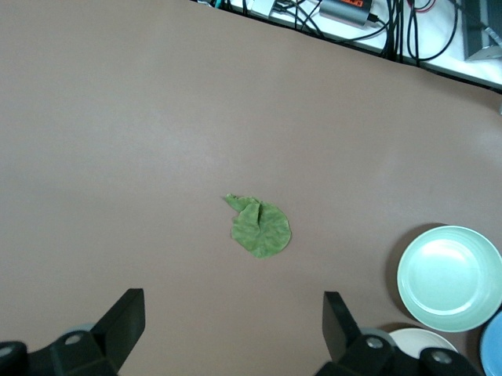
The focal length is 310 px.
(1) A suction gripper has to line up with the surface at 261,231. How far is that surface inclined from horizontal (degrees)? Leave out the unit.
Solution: 6
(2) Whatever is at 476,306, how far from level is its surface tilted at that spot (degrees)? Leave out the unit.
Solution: 29
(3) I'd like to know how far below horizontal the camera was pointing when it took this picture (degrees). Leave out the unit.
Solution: 87
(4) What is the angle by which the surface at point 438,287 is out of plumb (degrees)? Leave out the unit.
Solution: 89
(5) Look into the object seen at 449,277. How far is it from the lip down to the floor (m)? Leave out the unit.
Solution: 0.016
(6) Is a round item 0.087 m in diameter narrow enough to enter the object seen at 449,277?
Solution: yep
